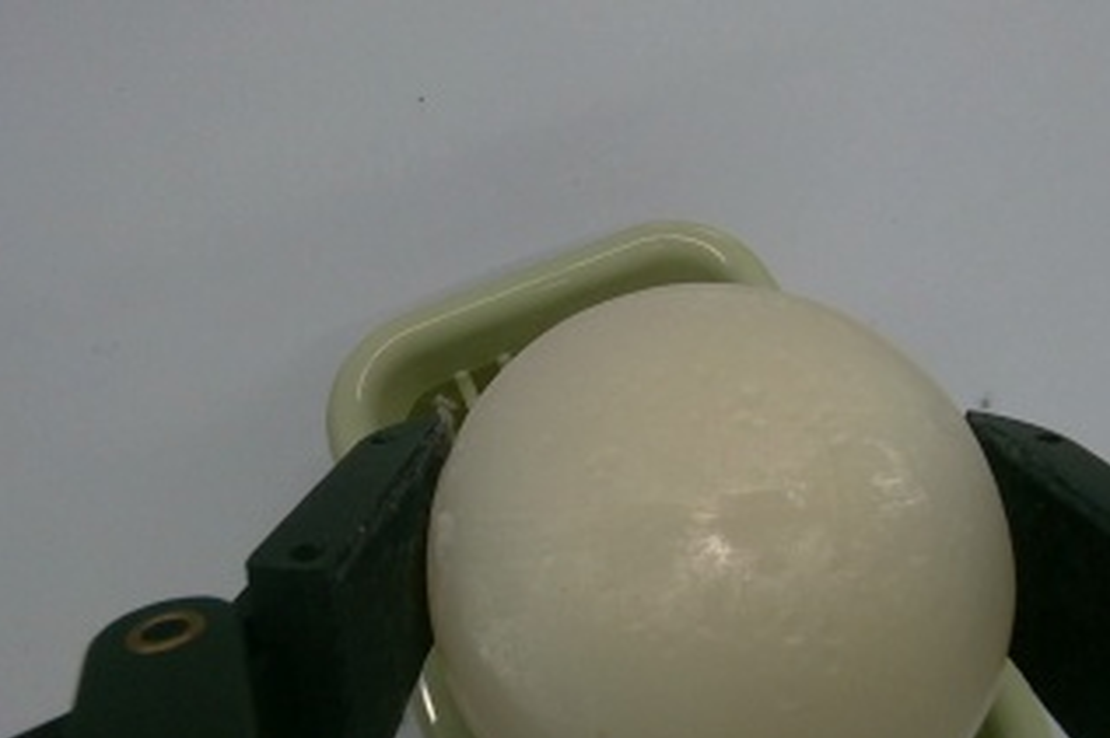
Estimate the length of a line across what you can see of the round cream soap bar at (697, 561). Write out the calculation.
Physical size ~ 6.1 cm
Endpoints: (432, 561), (1010, 561)
Apparent size = 1010 - 432 = 578 px
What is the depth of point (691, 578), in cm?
7.2
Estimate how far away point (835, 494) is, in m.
0.075
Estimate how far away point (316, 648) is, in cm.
6.6
